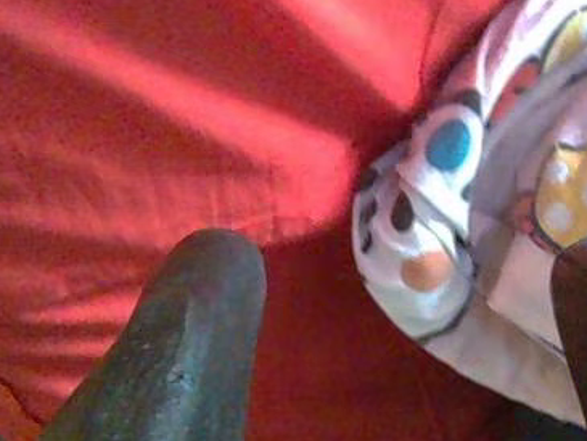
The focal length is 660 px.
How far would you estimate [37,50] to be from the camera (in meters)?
0.19

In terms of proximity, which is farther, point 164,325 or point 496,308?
point 496,308

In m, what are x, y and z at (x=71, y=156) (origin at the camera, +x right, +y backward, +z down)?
(-0.078, -0.235, -0.022)

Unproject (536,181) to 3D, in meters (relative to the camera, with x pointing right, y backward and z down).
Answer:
(0.133, -0.343, -0.022)

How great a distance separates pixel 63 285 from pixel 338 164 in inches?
5.82

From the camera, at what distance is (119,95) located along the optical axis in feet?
0.72

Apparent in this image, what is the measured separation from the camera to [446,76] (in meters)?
0.37

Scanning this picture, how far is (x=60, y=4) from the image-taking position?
0.18 meters

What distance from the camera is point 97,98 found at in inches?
8.56

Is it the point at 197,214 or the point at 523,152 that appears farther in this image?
the point at 523,152

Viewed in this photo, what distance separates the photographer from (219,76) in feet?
0.78

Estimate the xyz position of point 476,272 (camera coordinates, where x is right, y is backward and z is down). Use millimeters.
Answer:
(104, -357, 30)

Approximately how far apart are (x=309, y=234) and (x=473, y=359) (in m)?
0.13

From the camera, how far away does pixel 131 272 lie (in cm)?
30.5

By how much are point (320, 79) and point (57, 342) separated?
17.9 centimetres

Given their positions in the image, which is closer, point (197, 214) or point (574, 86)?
point (197, 214)

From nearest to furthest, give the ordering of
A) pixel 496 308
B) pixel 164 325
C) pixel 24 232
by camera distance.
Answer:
pixel 164 325
pixel 24 232
pixel 496 308

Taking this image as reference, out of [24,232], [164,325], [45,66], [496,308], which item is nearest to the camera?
[164,325]

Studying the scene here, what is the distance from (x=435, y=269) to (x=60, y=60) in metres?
0.22

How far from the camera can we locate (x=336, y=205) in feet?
1.19

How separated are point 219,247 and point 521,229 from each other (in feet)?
0.92

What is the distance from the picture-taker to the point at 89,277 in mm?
295

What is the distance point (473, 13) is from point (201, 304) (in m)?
0.33
